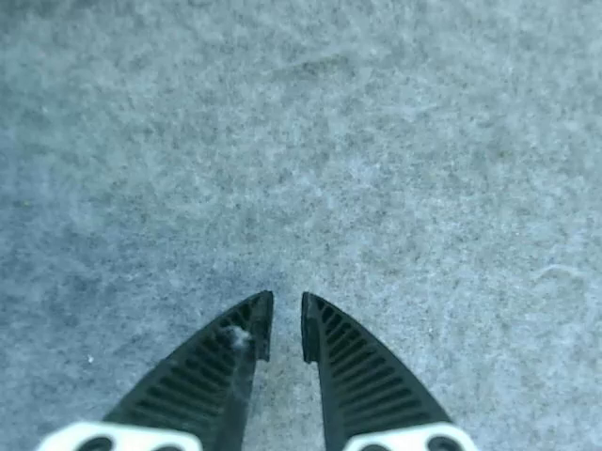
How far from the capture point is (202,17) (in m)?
0.165

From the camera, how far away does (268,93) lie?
16.7cm

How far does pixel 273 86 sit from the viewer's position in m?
0.167

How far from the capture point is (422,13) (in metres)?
0.184
